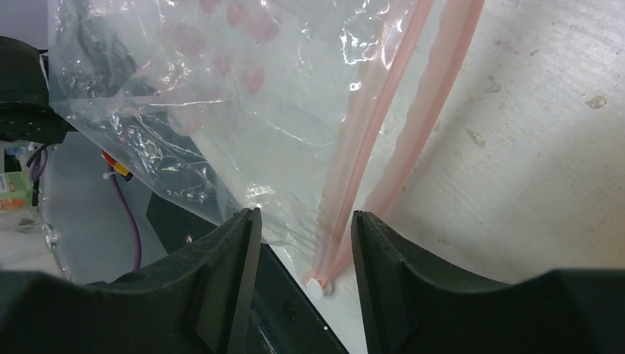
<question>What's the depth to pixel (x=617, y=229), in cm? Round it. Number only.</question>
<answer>13</answer>
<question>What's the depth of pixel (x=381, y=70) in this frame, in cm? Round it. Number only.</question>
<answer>18</answer>
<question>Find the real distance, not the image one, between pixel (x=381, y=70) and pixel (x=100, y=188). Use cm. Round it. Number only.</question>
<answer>48</answer>
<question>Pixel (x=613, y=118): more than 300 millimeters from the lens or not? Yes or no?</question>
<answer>No</answer>
